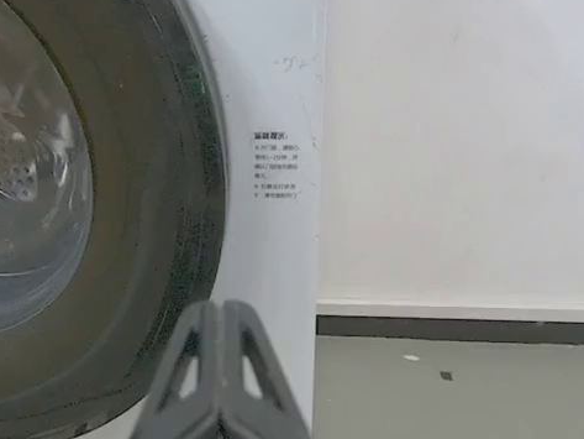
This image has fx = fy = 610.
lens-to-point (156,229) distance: 40.0 cm.
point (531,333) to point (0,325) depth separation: 57.8 cm.
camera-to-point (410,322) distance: 106.2 cm.
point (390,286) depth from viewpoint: 104.1 cm.
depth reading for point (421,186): 97.1 cm.
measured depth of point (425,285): 103.6 cm.
